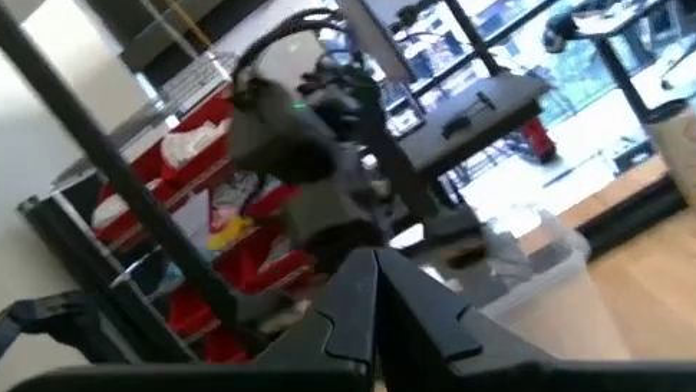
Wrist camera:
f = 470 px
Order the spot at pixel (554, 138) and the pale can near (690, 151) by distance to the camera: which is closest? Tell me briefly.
Closer: the pale can near (690, 151)
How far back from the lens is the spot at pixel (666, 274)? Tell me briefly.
Approximately 59 centimeters.
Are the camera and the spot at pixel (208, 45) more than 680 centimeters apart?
Nope.
